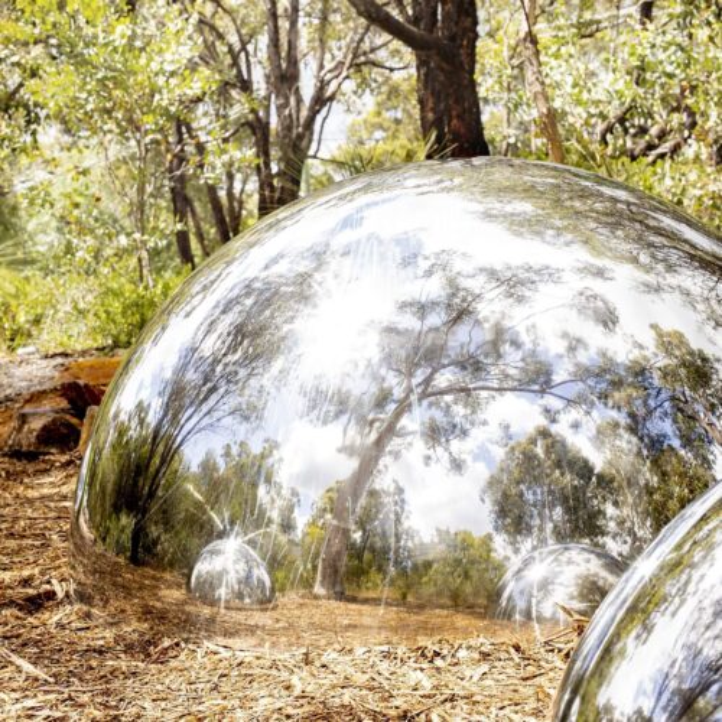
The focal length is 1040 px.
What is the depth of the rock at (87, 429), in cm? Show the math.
Endpoints: (94, 405), (79, 452)
Actual size ≈ 33.4 cm
Apparent size = sqrt((94 - 79)^2 + (452 - 405)^2) = 49 px
Distance = focal length * actual size / apparent size = 1040 * 33.4 / 49 = 708.9 cm
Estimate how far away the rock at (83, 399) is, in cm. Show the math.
Endpoints: (60, 384), (85, 415)
Actual size ≈ 31.6 cm
Apparent size = sqrt((85 - 60)^2 + (415 - 384)^2) = 40 px
Distance = focal length * actual size / apparent size = 1040 * 31.6 / 40 = 821.6 cm
